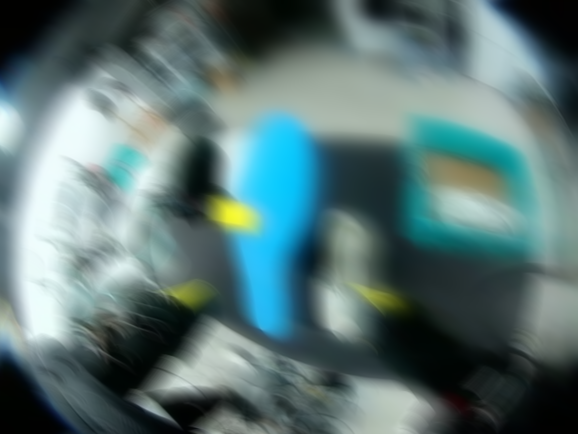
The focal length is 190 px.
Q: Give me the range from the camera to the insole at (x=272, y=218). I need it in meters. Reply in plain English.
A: The image puts the insole at (x=272, y=218) at a depth of 0.17 m.
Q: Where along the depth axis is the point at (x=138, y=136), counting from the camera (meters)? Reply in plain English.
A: The depth at the point at (x=138, y=136) is 3.24 m.
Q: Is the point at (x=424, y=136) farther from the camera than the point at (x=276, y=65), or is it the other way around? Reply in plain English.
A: Of the point at (x=424, y=136) and the point at (x=276, y=65), the one farther from the camera is the point at (x=276, y=65).
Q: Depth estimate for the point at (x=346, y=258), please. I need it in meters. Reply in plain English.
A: From the viewpoint of this photo, the point at (x=346, y=258) is 0.40 m away.
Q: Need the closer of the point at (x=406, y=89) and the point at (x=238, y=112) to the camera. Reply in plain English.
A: Comparing the point at (x=406, y=89) with the point at (x=238, y=112), the nearer to the camera is the point at (x=406, y=89).
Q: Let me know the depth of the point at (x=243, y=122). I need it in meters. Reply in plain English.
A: The distance between the lens and the point at (x=243, y=122) is 2.05 m.
